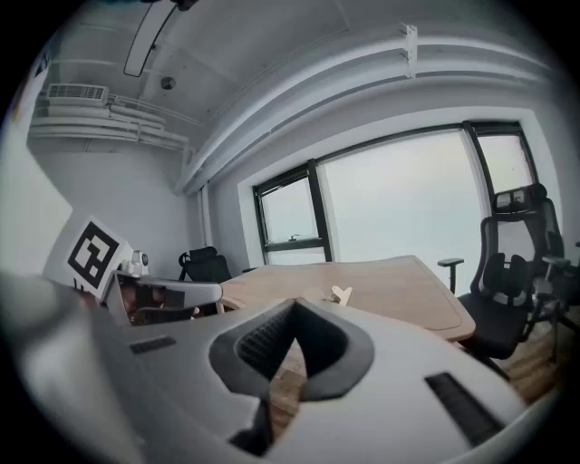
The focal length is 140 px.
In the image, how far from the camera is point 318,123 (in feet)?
3.478

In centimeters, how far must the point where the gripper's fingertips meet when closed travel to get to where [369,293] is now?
55.6

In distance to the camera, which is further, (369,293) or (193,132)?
(193,132)

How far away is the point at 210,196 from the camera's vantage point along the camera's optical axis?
209.3cm

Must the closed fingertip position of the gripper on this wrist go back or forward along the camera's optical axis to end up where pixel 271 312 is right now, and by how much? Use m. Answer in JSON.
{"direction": "back", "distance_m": 0.025}

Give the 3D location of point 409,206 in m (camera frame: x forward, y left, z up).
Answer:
(1.022, -1.063, 0.211)

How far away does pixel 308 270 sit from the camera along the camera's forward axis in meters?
1.023

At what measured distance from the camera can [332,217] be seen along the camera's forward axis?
1440mm

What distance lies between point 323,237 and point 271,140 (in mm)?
1190

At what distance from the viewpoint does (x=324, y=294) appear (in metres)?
0.583

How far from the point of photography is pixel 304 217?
1.621m

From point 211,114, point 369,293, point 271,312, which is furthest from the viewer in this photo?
point 211,114

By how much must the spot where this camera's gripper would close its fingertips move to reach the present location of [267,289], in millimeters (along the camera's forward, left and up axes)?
(664, 144, -308)

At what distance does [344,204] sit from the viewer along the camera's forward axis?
1356 millimetres

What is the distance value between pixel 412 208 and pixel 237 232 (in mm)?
1979

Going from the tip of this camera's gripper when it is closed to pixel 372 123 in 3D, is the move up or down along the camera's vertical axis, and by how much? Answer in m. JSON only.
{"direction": "up", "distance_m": 0.893}

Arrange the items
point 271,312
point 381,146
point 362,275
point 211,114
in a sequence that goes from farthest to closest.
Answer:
point 211,114
point 381,146
point 362,275
point 271,312

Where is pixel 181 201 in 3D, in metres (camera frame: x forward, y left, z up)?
(1.994, 1.961, 0.486)

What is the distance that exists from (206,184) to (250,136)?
1279 millimetres

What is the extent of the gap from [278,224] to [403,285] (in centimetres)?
154.6

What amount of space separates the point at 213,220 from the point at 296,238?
1.458m

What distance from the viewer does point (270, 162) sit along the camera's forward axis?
1.381 m

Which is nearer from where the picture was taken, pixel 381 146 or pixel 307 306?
pixel 307 306

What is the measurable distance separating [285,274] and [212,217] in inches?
68.34

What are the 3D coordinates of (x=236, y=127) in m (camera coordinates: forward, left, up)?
(0.969, 0.491, 0.880)

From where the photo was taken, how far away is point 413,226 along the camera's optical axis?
1.012 m

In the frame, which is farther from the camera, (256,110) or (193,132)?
(193,132)
